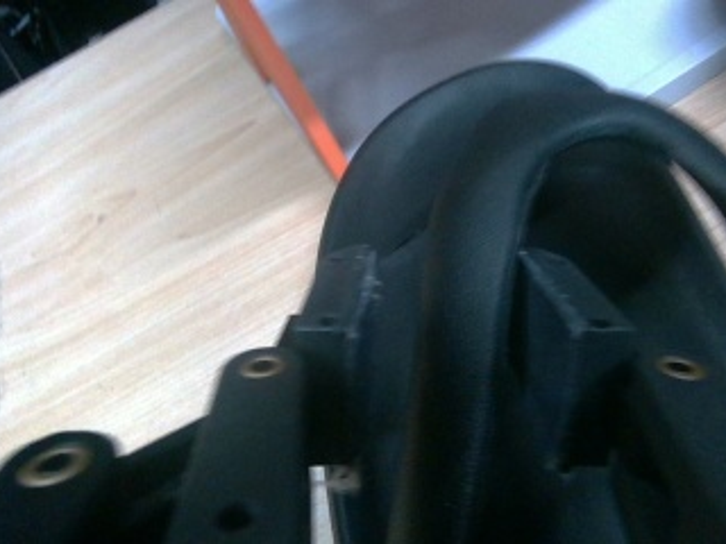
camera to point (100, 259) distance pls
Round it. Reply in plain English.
The picture puts point (100, 259) at a depth of 10 inches.

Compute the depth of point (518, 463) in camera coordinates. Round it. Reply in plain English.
From the viewpoint of this photo, point (518, 463) is 3 inches away.

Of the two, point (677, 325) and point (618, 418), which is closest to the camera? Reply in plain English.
Comparing point (677, 325) and point (618, 418), the smaller distance from the camera belongs to point (618, 418).

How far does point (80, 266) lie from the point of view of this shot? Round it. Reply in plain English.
The estimated depth of point (80, 266) from the camera is 10 inches.

